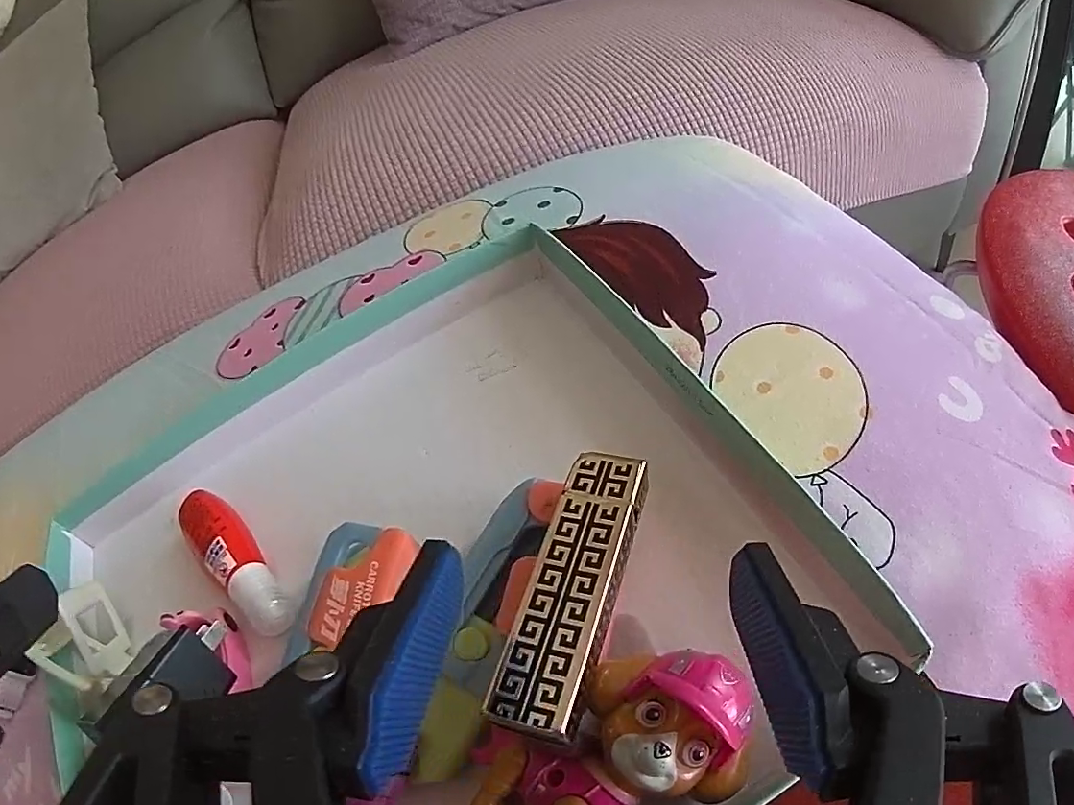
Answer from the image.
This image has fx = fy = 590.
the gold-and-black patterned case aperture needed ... 22 millimeters
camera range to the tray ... 243 millimeters
